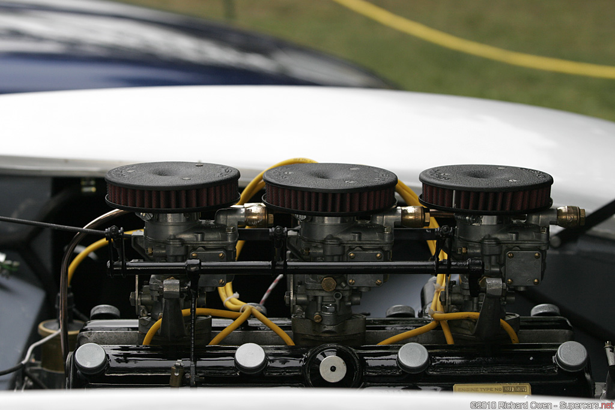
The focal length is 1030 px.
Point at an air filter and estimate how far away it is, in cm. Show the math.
Location: (485, 189)
Endpoints: (423, 186), (550, 191)
Span in the image = sqrt((550 - 423)**2 + (191 - 186)**2) = 127 px
True span ~ 15.2 cm
Distance from the camera = focal length * true span / span in the image = 1030 * 15.2 / 127 = 123.3 cm
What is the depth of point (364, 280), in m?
1.262
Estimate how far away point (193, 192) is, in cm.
120.7
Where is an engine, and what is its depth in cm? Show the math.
Location: (327, 283)
Endpoints: (65, 283), (540, 279)
Span in the image = sqrt((540 - 65)**2 + (283 - 279)**2) = 475 px
True span ~ 58.1 cm
Distance from the camera = focal length * true span / span in the image = 1030 * 58.1 / 475 = 126.0 cm
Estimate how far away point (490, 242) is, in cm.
126.0
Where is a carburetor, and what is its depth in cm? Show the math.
Location: (336, 236)
Endpoints: (327, 340), (343, 163)
Span in the image = sqrt((343 - 327)**2 + (340 - 163)**2) = 178 px
True span ~ 21.7 cm
Distance from the camera = focal length * true span / span in the image = 1030 * 21.7 / 178 = 125.6 cm
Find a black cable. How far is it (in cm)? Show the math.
Location: (65, 277)
Endpoints: (62, 359), (101, 215)
Span in the image = sqrt((101 - 62)**2 + (359 - 215)**2) = 149 px
True span ~ 19.0 cm
Distance from the camera = focal length * true span / span in the image = 1030 * 19.0 / 149 = 131.3 cm
